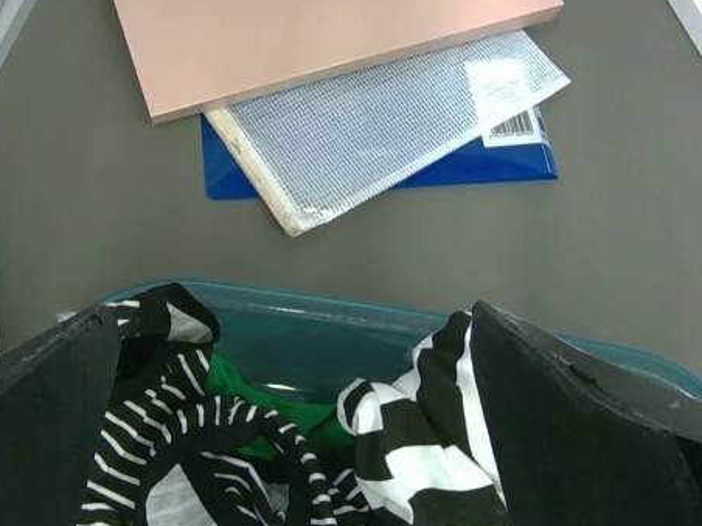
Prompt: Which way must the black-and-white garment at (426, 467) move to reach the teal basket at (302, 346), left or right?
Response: left

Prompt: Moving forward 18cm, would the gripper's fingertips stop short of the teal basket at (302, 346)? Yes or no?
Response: no

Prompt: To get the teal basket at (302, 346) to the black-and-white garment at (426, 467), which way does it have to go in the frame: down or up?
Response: down

